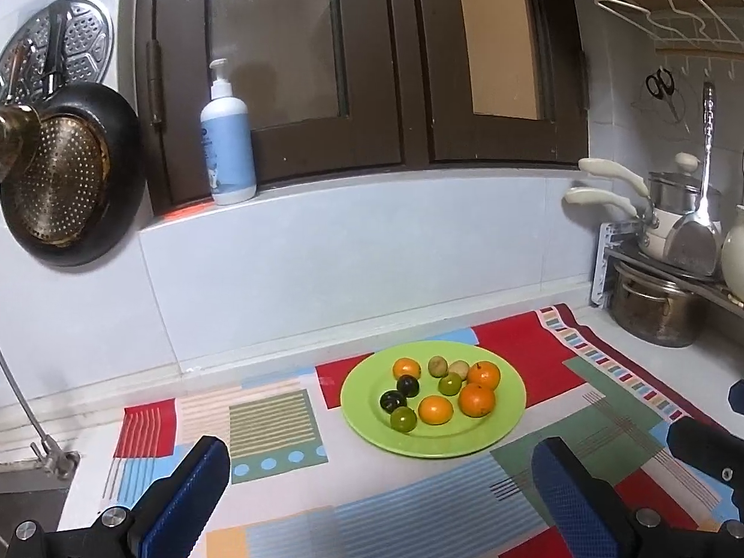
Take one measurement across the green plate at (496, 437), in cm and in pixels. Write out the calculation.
Actual span ~ 21.6 cm
Edge pixels: (340, 399), (526, 399)
Apparent span = 526 - 340 = 186 px
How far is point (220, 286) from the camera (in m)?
0.430
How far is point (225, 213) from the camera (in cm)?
39.3
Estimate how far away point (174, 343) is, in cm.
44.0
